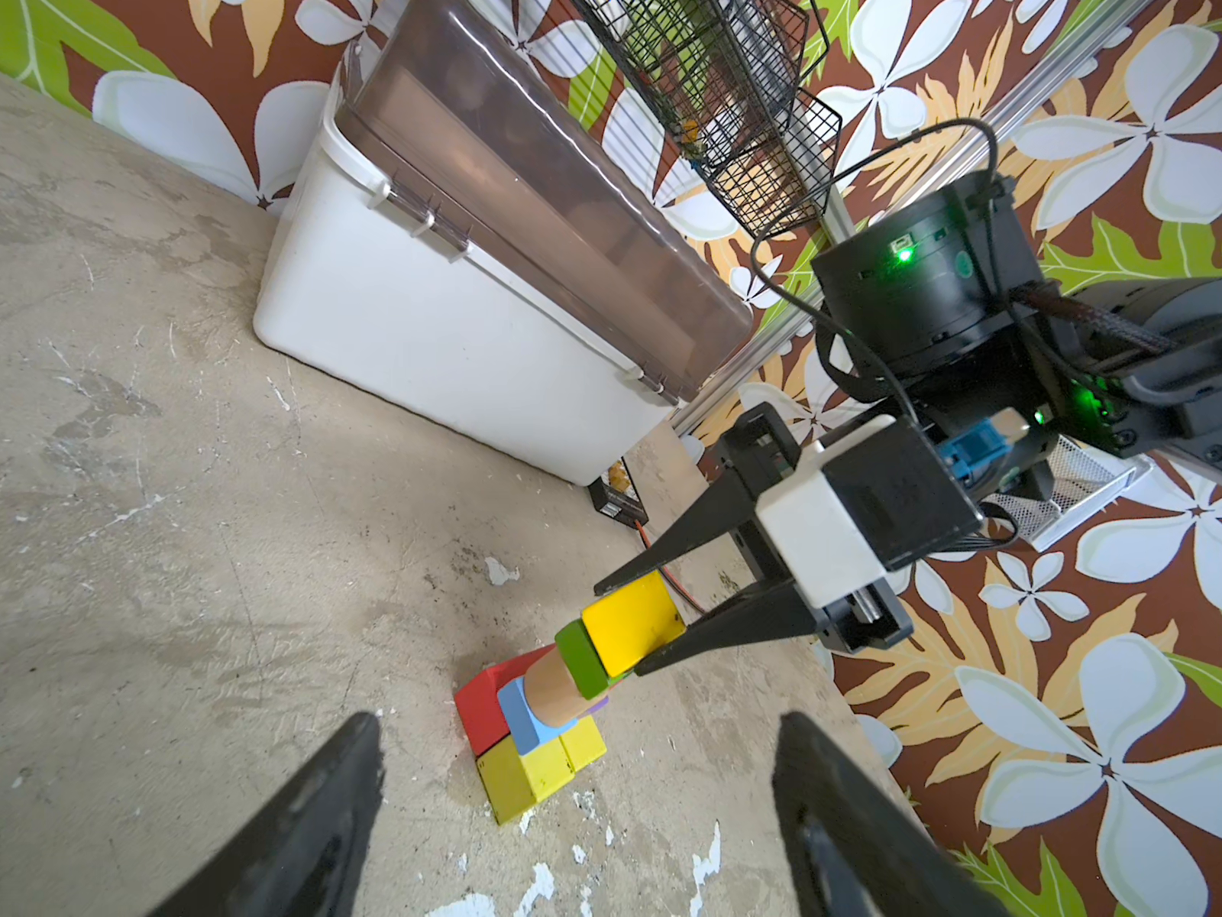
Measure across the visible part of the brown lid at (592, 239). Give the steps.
Real span ~ 30.6 cm
Endpoints: (386, 49), (723, 361)
Apparent span = sqrt((723 - 386)**2 + (361 - 49)**2) = 459 px
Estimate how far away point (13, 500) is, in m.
0.190
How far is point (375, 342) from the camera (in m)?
0.339
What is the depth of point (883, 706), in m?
0.702
